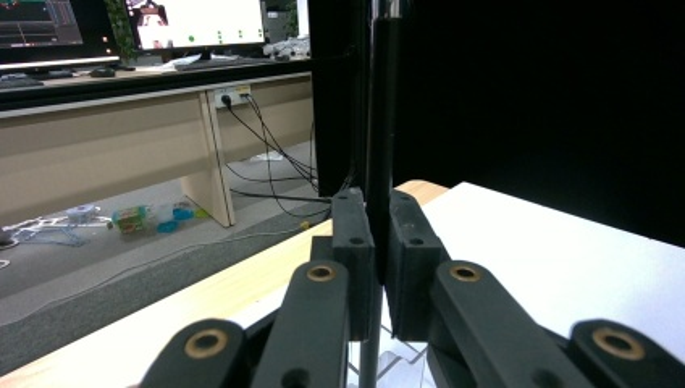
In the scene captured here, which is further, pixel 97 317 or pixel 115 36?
pixel 115 36

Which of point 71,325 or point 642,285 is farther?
point 71,325

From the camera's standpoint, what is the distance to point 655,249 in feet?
1.333

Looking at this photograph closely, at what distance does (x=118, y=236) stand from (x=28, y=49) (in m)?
0.861

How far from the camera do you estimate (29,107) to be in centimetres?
75.4

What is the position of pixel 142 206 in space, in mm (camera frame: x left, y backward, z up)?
(1022, -1787, -63)

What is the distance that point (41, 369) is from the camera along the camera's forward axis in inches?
12.10

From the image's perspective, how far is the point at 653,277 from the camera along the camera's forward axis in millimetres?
364

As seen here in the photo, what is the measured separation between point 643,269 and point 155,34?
181.1 centimetres

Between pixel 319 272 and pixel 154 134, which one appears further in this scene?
pixel 154 134

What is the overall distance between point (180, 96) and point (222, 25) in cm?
50.9

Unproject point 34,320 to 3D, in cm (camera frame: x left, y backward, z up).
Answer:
(109.4, -123.8, -45.2)

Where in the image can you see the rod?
(380,113)

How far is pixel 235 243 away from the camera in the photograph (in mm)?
1648

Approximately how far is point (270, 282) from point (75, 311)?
4.249 ft

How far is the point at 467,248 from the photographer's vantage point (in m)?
0.418

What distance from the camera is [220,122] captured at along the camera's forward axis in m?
1.506

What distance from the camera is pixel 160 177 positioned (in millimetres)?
1438
